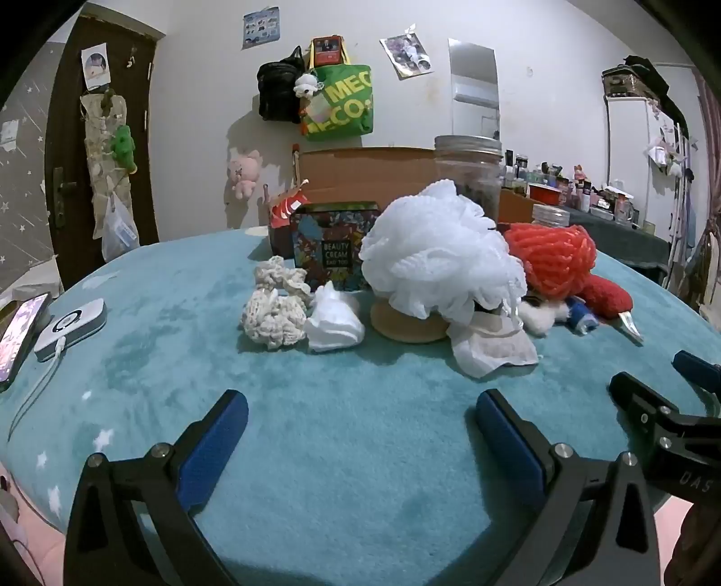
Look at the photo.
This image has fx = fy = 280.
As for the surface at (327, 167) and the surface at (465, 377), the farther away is the surface at (327, 167).
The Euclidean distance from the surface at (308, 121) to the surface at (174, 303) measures 115 cm.
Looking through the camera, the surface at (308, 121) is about 100 cm away.
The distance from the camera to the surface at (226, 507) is 7 cm.
